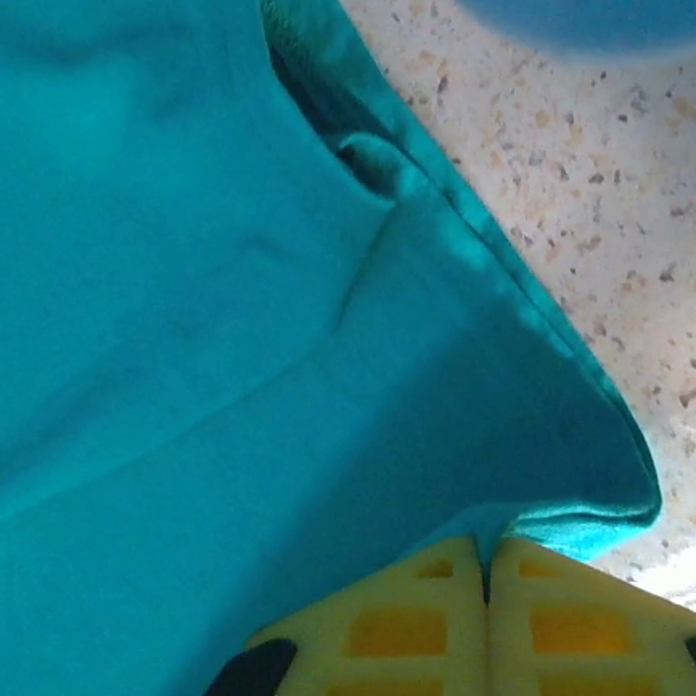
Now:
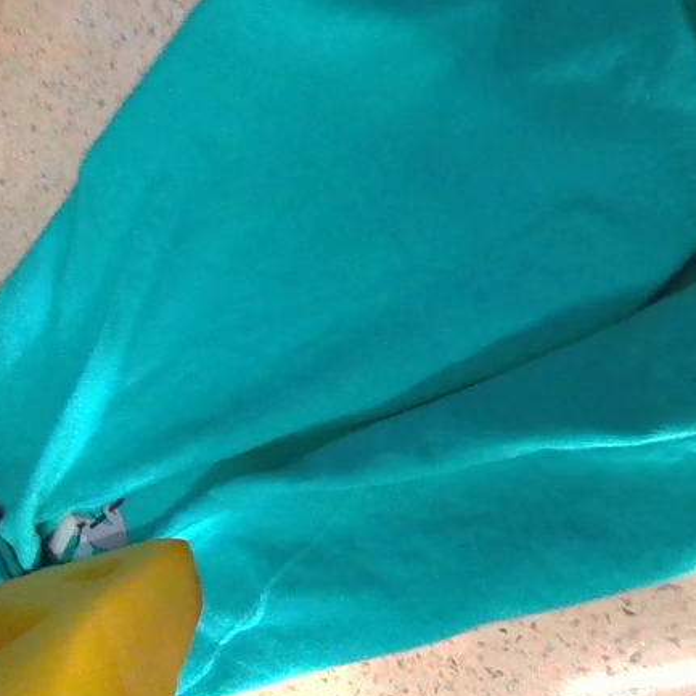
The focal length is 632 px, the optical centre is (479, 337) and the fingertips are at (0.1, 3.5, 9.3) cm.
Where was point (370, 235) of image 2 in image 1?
[89, 284]
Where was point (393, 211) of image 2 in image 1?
[105, 259]
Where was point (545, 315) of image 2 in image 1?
[249, 345]
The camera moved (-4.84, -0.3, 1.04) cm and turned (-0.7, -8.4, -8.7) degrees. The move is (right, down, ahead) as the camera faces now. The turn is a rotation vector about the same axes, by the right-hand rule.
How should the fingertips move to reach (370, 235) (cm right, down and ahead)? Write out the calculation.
Same point in image 1: (89, 284)
Lens distortion: small
With the camera's turn undone = (89, 284) rotated by (0.7, 8.4, 8.7) degrees = (218, 233)
Parallax in x = 218 − 370 = -152 px
Pixels from centre = 218 − 479 = -261 px
Depth = (focal length × move right − pixels from centre × move ahead) ÷ parallax = (632 × (-4.84) − (-261) × 1.04) ÷ (-152) = (-3058.88 − (-271.44)) ÷ (-152) = -2787.44 ÷ (-152) = 18.3 cm
Right of the camera = (x − centre x) × depth ÷ focal length = (370 − 479) × 18.3 ÷ 632 = -3.2 cm
Down from the camera = (y − centre y) × depth ÷ focal length = (235 − 337) × 18.3 ÷ 632 = -3.0 cm
From the fingertips = (right, down, depth) − fingertips = (-3.2, -3.0, 18.3) − (0.1, 3.5, 9.3) = (-3.3, -6.5, 9.0) cm
Between the fingers? no
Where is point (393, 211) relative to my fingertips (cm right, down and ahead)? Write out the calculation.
Same point in image 1: (105, 259)
Lens distortion: small
With the camera's turn undone = (105, 259) rotated by (0.7, 8.4, 8.7) degrees = (235, 212)
Parallax in x = 235 − 393 = -158 px
Pixels from centre = 235 − 479 = -244 px
Depth = (focal length × move right − pixels from centre × move ahead) ÷ parallax = (632 × (-4.84) − (-244) × 1.04) ÷ (-158) = (-3058.88 − (-253.76)) ÷ (-158) = -2805.12 ÷ (-158) = 17.8 cm
Right of the camera = (x − centre x) × depth ÷ focal length = (393 − 479) × 17.8 ÷ 632 = -2.4 cm
Down from the camera = (y − centre y) × depth ÷ focal length = (211 − 337) × 17.8 ÷ 632 = -3.5 cm
From the fingertips = (right, down, depth) − fingertips = (-2.4, -3.5, 17.8) − (0.1, 3.5, 9.3) = (-2.5, -7.0, 8.5) cm
Between the fingers? no
